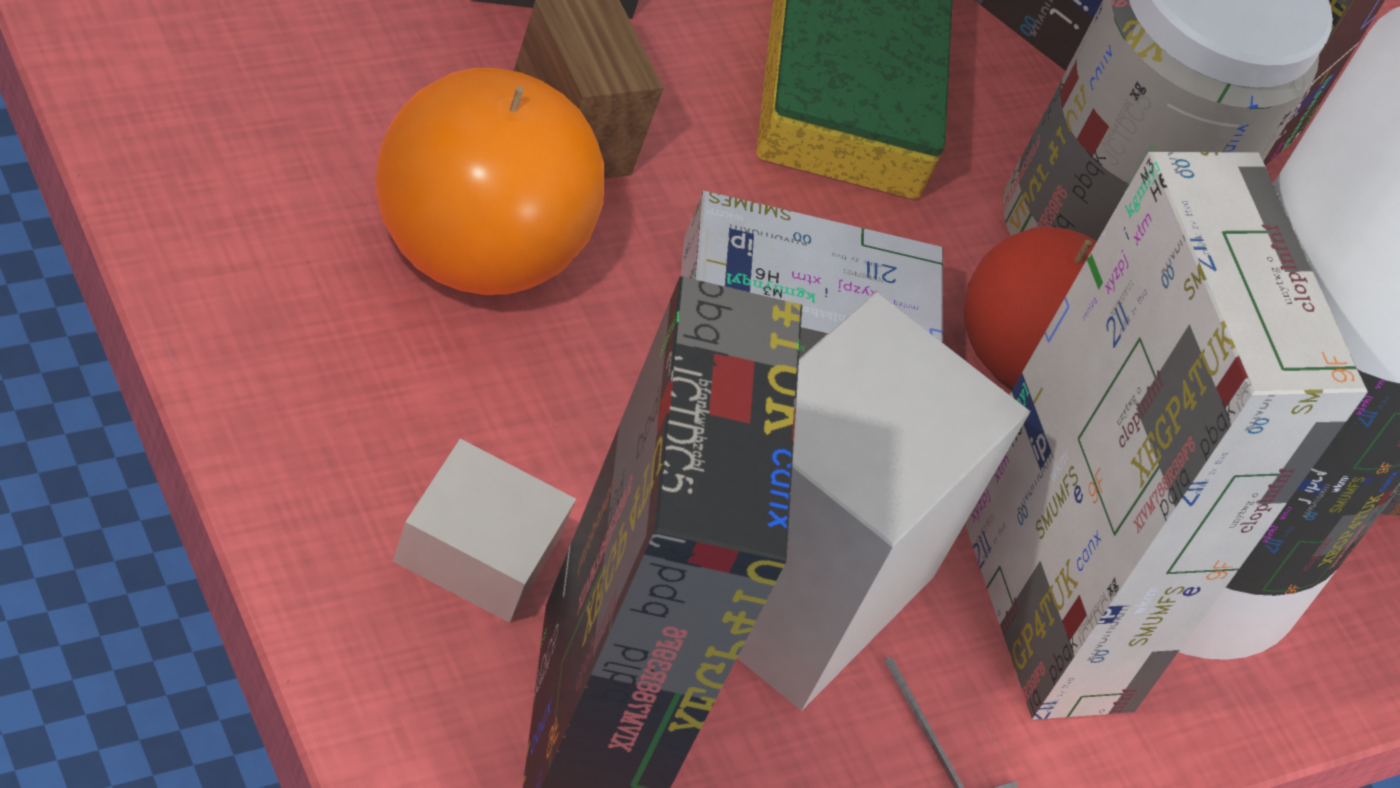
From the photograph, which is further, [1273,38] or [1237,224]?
[1273,38]

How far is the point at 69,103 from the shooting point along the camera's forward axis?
999 millimetres

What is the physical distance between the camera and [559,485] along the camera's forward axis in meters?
0.954

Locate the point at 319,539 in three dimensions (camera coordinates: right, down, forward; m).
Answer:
(-0.122, 0.047, 0.915)

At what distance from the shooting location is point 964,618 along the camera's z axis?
0.965 m

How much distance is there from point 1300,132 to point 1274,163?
0.021 m

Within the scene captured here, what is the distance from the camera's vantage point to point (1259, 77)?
3.212 ft

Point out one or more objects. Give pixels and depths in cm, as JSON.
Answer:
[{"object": "block", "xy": [483, 530], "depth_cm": 90.6}]

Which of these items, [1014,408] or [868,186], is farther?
[868,186]

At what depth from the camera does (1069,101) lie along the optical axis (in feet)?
3.378

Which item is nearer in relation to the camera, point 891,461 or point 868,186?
point 891,461

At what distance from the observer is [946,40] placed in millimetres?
1096

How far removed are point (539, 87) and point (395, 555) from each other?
170mm

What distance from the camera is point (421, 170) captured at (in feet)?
3.107

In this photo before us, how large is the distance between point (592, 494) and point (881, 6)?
307 mm

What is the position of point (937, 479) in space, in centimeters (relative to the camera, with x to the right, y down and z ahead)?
(7.3, 2.6, 87.2)

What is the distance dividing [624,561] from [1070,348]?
0.670 ft

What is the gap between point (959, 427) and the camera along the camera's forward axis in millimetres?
888
